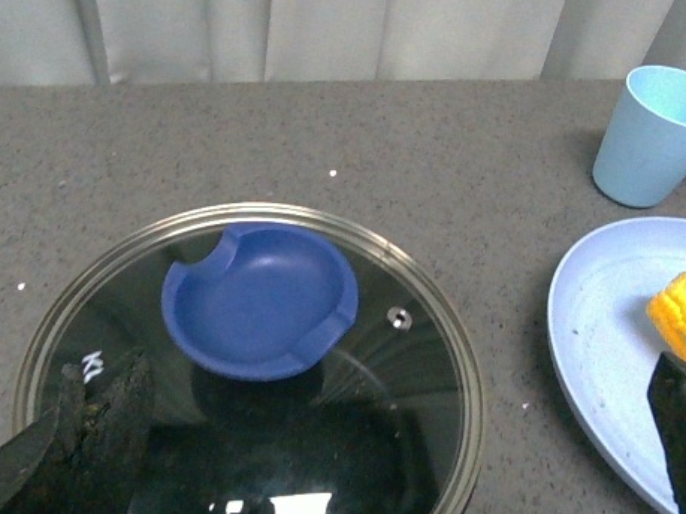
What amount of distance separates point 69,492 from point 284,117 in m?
0.428

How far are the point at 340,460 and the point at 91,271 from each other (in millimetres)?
129

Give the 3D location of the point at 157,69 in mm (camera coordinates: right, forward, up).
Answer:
(-149, 481, 151)

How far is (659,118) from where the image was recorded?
0.385 meters

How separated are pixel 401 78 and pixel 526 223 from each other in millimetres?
196

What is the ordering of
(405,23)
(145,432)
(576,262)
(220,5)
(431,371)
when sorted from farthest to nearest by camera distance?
(405,23) → (220,5) → (576,262) → (431,371) → (145,432)

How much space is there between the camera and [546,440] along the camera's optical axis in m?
0.311

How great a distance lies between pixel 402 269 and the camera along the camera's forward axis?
0.265 metres

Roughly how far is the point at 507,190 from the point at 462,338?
0.235 m

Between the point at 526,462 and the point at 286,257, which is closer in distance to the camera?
the point at 286,257

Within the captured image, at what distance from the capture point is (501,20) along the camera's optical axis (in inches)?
20.19

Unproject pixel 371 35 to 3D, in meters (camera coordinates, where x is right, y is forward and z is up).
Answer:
(0.024, 0.497, 0.184)

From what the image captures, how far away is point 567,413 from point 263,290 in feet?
0.684

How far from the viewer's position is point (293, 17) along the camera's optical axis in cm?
46.7

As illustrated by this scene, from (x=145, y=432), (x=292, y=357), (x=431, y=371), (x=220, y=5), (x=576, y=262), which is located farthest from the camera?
(x=220, y=5)

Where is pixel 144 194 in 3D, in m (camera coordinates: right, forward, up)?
(-0.133, 0.400, 0.042)

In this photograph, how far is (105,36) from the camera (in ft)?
1.470

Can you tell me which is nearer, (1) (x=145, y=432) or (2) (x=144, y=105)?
(1) (x=145, y=432)

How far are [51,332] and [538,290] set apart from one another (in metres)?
0.284

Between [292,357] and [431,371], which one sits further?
[431,371]

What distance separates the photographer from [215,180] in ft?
1.375

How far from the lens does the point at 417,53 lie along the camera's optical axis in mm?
525

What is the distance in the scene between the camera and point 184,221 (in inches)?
10.63
